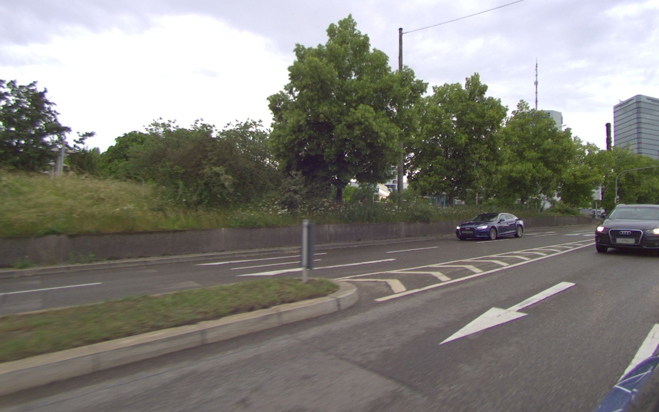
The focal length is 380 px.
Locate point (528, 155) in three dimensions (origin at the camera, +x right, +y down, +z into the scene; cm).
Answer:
(1577, -384, 2988)

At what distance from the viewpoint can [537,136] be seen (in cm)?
3060

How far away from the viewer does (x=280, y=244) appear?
50.6 feet

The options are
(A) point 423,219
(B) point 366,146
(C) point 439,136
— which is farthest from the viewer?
(C) point 439,136

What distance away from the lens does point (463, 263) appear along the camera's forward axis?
9.91m

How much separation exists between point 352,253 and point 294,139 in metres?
7.01

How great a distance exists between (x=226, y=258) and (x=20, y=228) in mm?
5849

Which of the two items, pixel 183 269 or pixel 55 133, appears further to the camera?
pixel 55 133

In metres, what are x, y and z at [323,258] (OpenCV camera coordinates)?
(-0.20, 1.58, 11.82)

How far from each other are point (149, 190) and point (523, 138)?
93.7 feet

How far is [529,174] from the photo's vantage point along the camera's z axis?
28276 mm

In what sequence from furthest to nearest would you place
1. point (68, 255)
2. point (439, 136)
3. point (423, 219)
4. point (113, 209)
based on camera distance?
point (439, 136)
point (423, 219)
point (113, 209)
point (68, 255)

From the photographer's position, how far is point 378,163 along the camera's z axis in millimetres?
20495

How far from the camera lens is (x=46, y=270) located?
1009 cm

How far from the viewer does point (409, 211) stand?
21186mm

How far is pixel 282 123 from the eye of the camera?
18590 millimetres

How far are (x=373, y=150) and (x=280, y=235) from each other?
614 centimetres

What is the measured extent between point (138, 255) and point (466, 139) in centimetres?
1989

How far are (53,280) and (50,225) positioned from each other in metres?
3.11

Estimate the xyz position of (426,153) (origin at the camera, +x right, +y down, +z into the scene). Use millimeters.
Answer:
(6711, -3556, 26150)

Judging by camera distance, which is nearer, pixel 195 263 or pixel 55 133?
pixel 195 263

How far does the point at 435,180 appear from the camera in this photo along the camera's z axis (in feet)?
79.2

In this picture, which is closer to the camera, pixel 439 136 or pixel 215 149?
pixel 215 149
